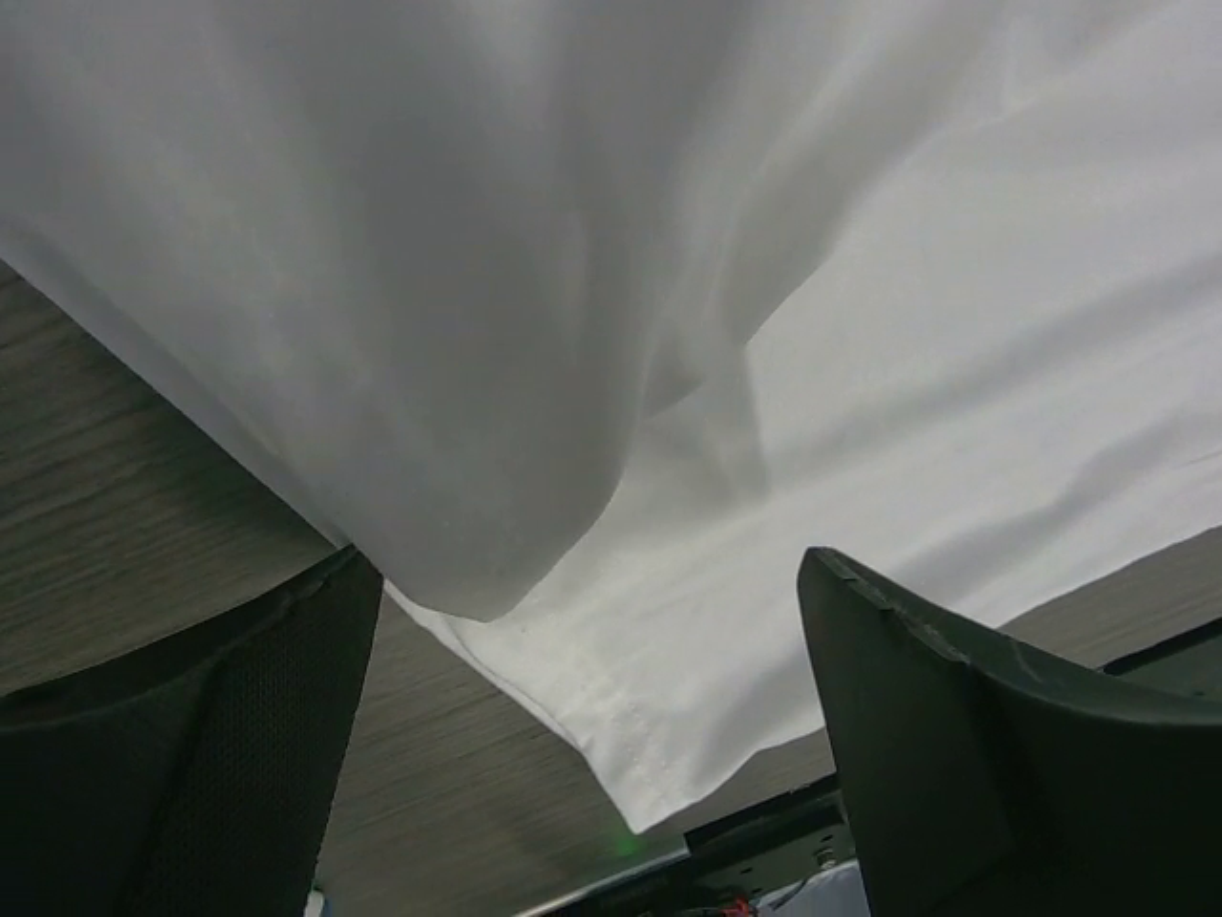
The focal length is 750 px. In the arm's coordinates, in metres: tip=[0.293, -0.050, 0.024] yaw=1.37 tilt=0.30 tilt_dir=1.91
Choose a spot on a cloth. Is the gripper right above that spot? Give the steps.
Cloth: pixel (854, 276)
Spot straight below the gripper: (581, 513)
Gap right in the image ≈ 0.051 m
Gap up in the image ≈ 0.049 m
Image right, in the arm's axes = (cos(yaw), sin(yaw)) = (cos(1.37), sin(1.37)) = (0.199, 0.980)
Image up, in the arm's axes = (-sin(yaw), cos(yaw)) = (-0.980, 0.199)
Move = gap right × image right + gap up × image up = 0.051 × (0.199, 0.980) + 0.049 × (-0.980, 0.199) = (-0.038, 0.060) m
Target = tip + move = (0.293, -0.050) + (-0.038, 0.060) = (0.255, 0.010) m
Length of the move = √((-0.038)² + 0.060²) = 0.071 m
Lined up (within 0.02 m)? 0.071 ≥ 0.02, so no
